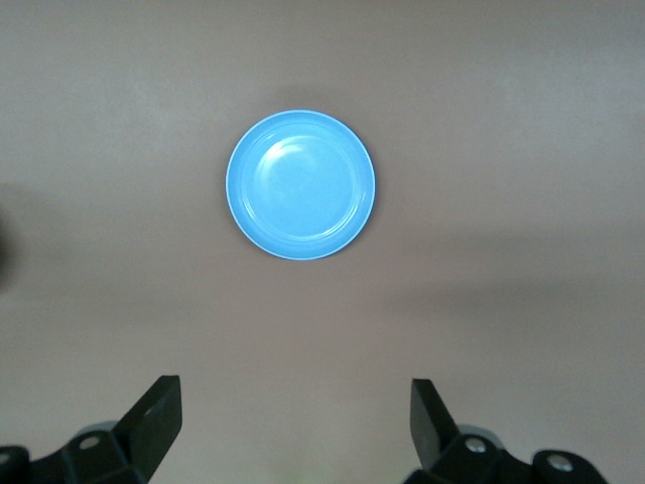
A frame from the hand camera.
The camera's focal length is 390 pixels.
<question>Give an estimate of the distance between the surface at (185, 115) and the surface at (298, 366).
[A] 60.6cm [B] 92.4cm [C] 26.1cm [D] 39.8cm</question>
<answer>D</answer>
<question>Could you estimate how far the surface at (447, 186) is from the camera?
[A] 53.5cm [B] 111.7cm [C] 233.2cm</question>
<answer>A</answer>
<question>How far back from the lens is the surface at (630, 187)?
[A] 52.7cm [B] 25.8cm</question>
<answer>A</answer>
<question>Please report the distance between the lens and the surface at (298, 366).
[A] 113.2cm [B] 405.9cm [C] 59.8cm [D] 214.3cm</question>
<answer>C</answer>
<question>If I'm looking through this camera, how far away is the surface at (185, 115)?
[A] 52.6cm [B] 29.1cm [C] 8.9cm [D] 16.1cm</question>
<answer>A</answer>
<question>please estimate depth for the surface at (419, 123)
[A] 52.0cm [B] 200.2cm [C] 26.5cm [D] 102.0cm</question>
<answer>A</answer>
